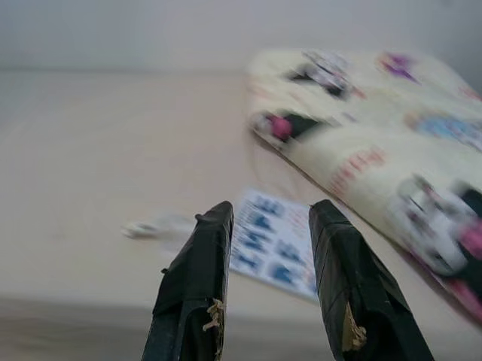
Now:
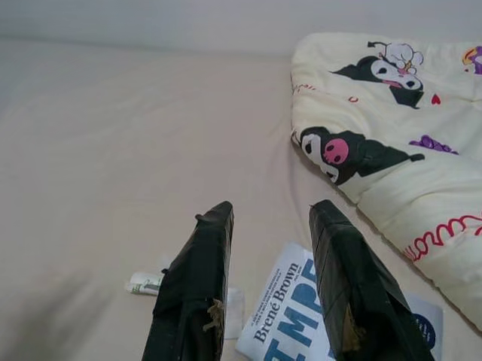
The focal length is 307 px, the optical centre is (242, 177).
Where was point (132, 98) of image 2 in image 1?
[118, 112]
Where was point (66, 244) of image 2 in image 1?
[79, 215]
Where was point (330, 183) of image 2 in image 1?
[278, 154]
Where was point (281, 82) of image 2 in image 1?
[241, 91]
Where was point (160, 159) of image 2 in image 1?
[148, 152]
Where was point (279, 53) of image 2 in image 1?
[238, 70]
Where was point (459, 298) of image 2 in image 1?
[365, 210]
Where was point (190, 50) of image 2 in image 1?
[165, 73]
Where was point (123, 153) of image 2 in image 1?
[117, 151]
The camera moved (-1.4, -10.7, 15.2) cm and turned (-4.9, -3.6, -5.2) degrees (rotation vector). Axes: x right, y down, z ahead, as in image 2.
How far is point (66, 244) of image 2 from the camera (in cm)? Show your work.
In image 1: (79, 215)
Lens distortion: small
Without the rotation = (79, 215) rotated by (4.9, 3.6, 5.2) degrees = (102, 174)
Disparity in y = 174 - 244 = -70 px
Pixels from centre = 174 - 177 = -3 px
Depth = (focal length * move down - pixels from centre * move ahead) / disparity = (307 * (-10.7) - (-3) * 15.2) / (-70) = (-3284.9 - (-45.6)) / (-70) = -3239.3 / (-70) = 46.3 cm
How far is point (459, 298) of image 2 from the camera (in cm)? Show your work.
In image 1: (365, 210)
Lens distortion: small
Without the rotation = (365, 210) rotated by (4.9, 3.6, 5.2) degrees = (385, 196)
Disparity in y = 196 - 298 = -102 px
Pixels from centre = 196 - 177 = 19 px
Depth = (focal length * move down - pixels from centre * move ahead) / disparity = (307 * (-10.7) - 19 * 15.2) / (-102) = (-3284.9 - 288.8) / (-102) = -3573.7 / (-102) = 35.0 cm
